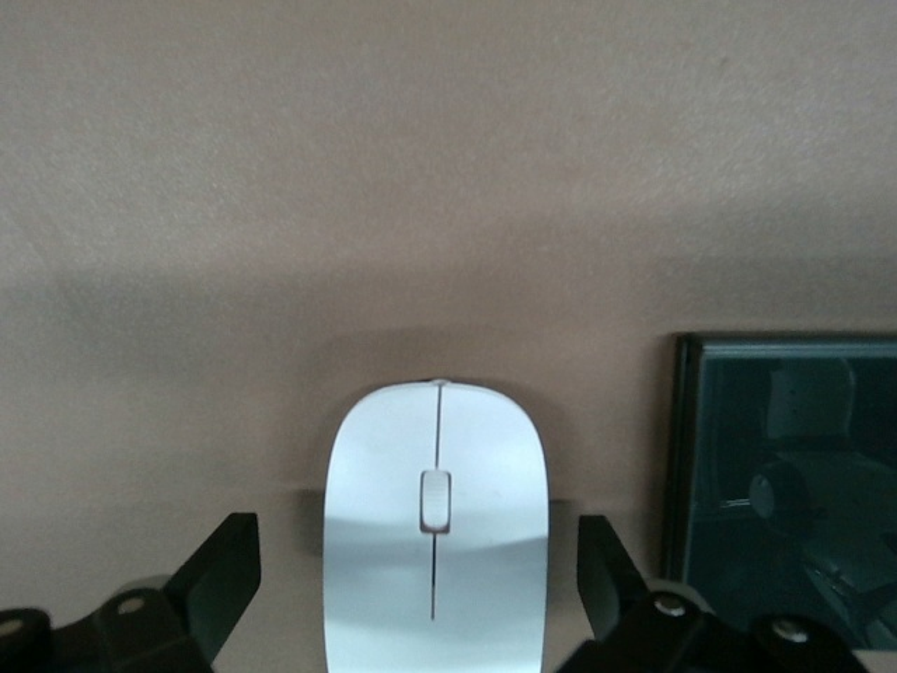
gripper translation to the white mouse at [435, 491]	Right: 0.2 in, up: 1.2 in, back: 1.2 in
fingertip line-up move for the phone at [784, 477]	Right: 3.7 in, up: 1.2 in
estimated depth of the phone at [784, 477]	5.3 in
